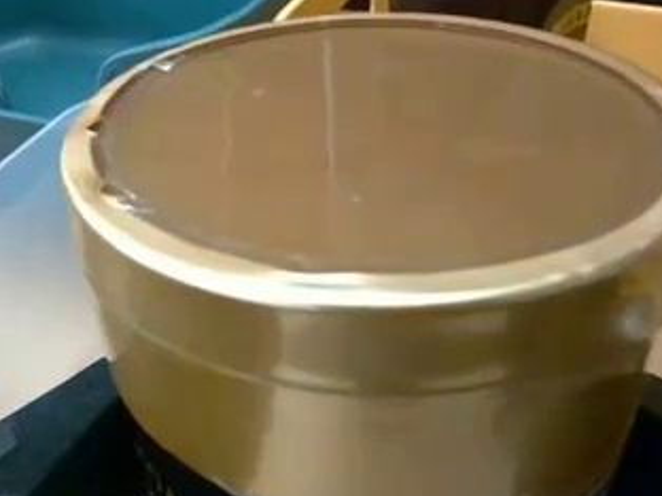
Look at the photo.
(1) Tell me the distance from the camera to pixel (612, 45). (Unit: cm)
Solution: The depth is 26.4cm.
(2) Pixel (5, 60) nearer to the lens than pixel (208, 145)?
Solution: no
(3) nearer the camera? pixel (26, 73) or pixel (75, 140)
Solution: Closer: pixel (75, 140)
(4) please estimate depth for pixel (597, 94)
(Unit: cm)
Solution: 7.5cm or so.
(5) For this image, is pixel (22, 444) less than 2.9cm away from the camera?
Solution: no
